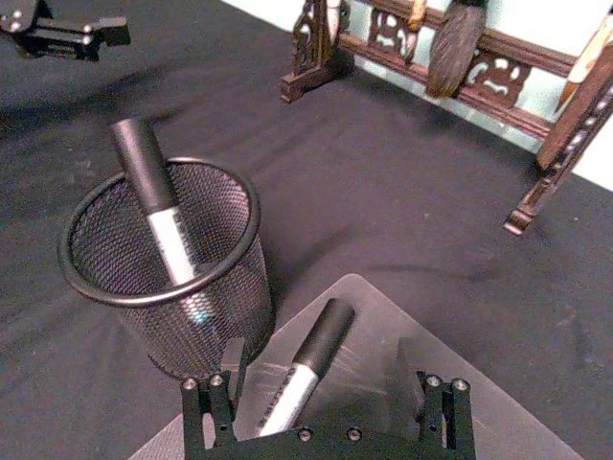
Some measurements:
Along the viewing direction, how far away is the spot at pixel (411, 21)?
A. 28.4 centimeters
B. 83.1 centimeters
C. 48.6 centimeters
A.
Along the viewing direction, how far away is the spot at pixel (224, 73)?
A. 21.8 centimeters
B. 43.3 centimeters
B.
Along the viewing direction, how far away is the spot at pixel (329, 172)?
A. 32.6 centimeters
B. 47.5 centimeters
A.
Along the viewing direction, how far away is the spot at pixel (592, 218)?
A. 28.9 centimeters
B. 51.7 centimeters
A.
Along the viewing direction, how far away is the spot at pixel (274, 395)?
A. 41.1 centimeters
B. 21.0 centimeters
B.
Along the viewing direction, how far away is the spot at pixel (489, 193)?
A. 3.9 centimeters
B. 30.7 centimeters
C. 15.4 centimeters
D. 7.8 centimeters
B.
